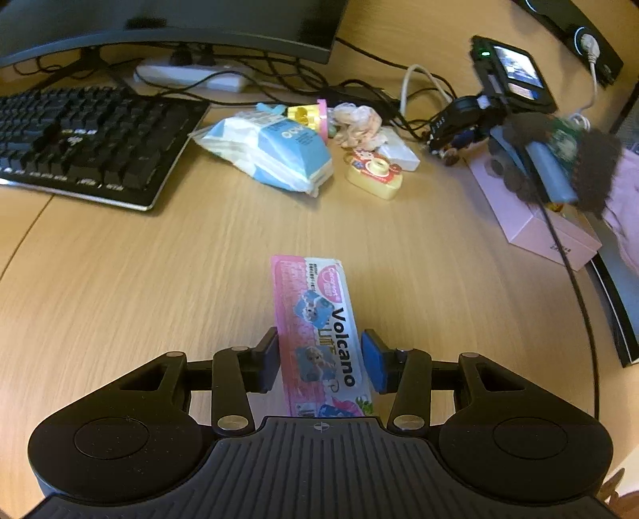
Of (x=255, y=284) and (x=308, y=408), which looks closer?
(x=308, y=408)

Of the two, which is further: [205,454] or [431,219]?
[431,219]

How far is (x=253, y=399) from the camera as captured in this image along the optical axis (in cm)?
13.8

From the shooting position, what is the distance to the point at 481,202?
0.364 m

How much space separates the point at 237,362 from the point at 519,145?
0.285m

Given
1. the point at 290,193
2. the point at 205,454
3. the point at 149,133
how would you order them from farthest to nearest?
the point at 290,193 → the point at 149,133 → the point at 205,454

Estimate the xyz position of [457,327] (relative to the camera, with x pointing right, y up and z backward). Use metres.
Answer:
(0.107, -0.050, -0.219)

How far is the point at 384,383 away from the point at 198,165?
0.237 meters

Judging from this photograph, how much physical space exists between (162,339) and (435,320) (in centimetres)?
18.8

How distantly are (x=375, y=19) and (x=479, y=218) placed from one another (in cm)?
31.6

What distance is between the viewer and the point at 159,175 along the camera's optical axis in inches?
7.70

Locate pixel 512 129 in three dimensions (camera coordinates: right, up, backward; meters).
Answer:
(0.174, 0.124, -0.217)

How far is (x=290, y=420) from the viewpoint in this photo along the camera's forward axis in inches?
2.50

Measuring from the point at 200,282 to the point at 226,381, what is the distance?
4.55 inches

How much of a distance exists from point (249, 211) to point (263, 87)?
26.6 cm

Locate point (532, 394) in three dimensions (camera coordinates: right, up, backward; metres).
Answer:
(0.058, -0.036, -0.063)

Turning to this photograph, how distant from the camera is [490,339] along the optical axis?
0.222m

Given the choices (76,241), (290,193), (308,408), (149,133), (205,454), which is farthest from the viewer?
(290,193)

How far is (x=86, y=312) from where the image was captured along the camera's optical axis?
14.0cm

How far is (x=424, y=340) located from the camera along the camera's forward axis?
0.666 ft

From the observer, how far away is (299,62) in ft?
1.238

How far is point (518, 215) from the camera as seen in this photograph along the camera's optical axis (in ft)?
1.013
